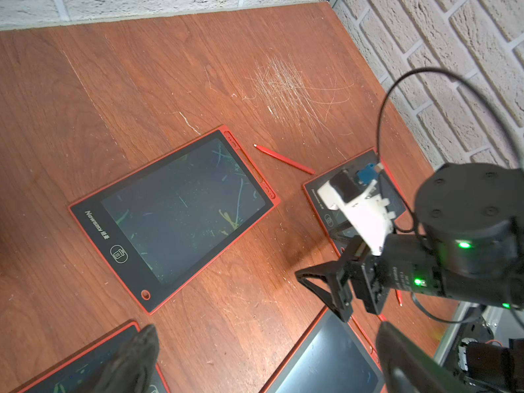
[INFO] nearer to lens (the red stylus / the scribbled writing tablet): scribbled writing tablet
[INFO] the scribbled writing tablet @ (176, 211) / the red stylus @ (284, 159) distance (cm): 18.3
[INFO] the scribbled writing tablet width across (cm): 14.2
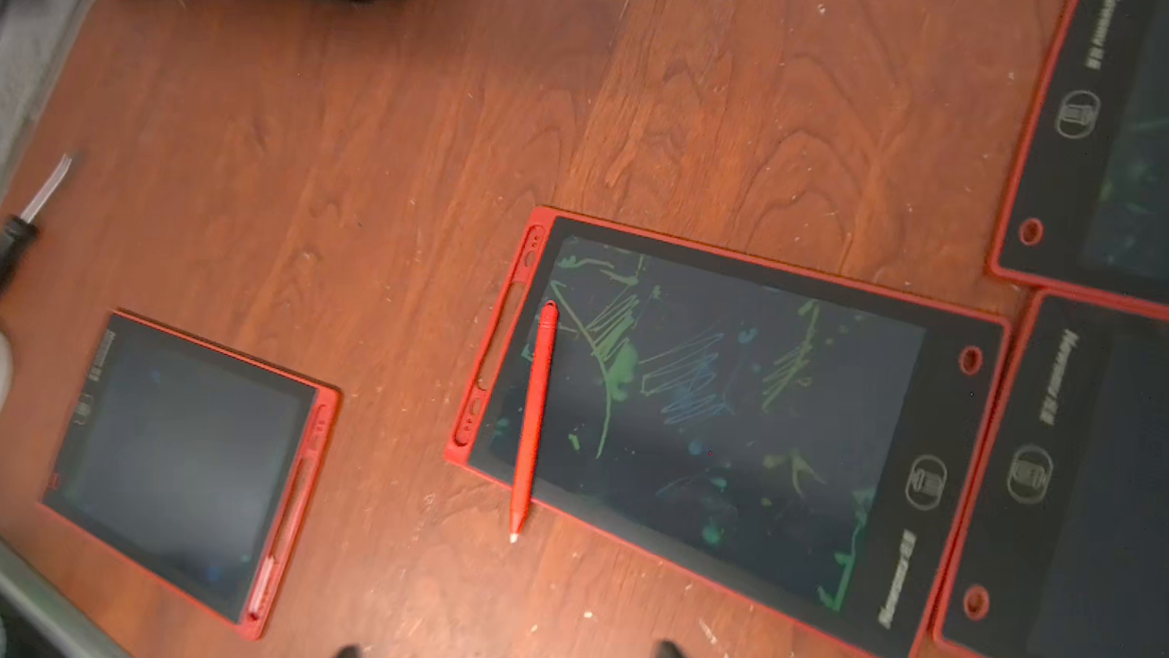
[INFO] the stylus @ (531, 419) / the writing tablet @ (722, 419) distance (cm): 9.3
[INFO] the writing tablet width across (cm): 14.2
